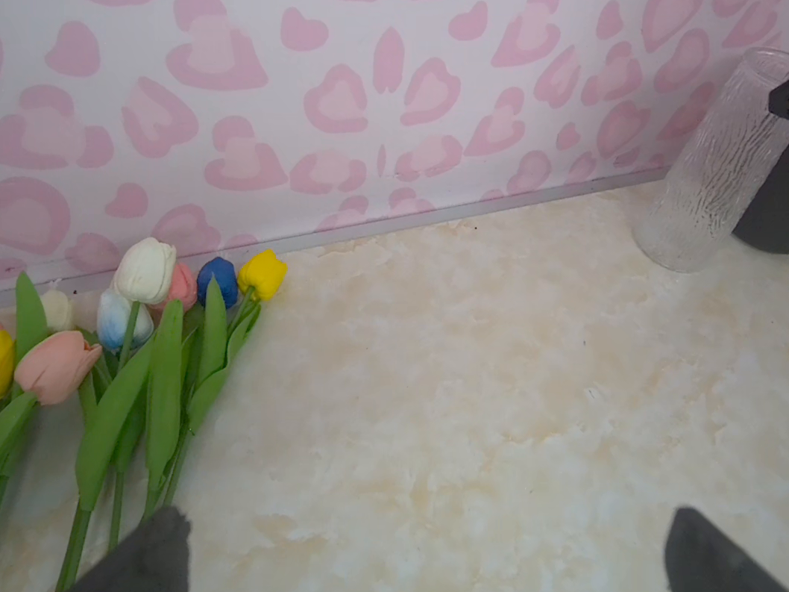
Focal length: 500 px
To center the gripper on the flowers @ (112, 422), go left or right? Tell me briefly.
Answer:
Left, I think.
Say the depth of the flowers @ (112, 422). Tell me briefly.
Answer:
Roughly 31.3 centimeters.
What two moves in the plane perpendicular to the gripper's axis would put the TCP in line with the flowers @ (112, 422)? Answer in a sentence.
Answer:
Move the gripper 18.9 centimeters to the left and 14.3 centimeters down.
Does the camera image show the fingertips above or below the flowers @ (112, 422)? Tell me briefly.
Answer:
In the camera image, the fingertips are below the flowers @ (112, 422).
